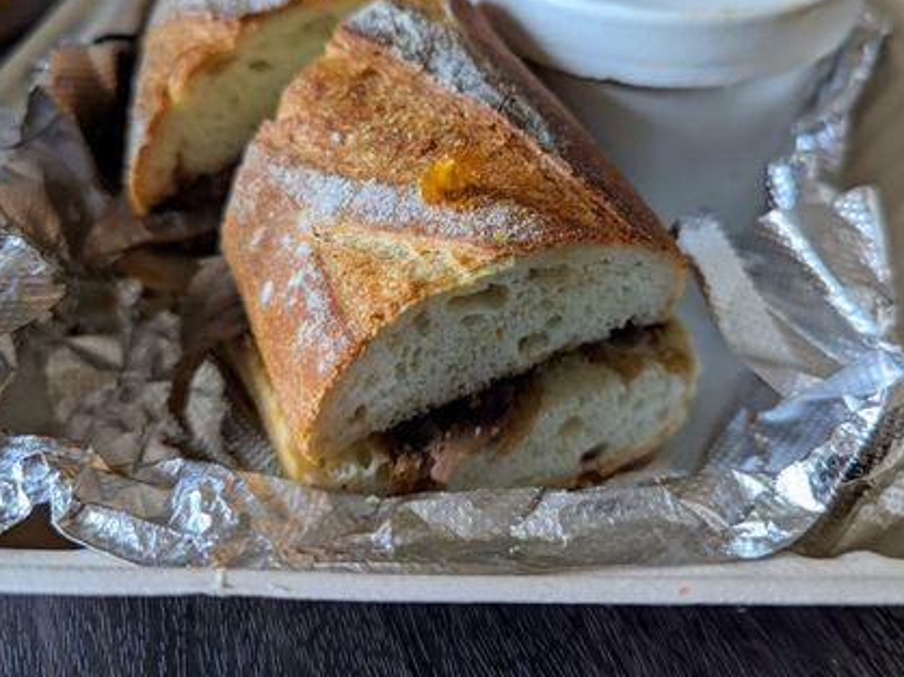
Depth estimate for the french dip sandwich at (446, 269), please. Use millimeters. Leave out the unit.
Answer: 300
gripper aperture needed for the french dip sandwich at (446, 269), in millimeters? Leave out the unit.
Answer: 79
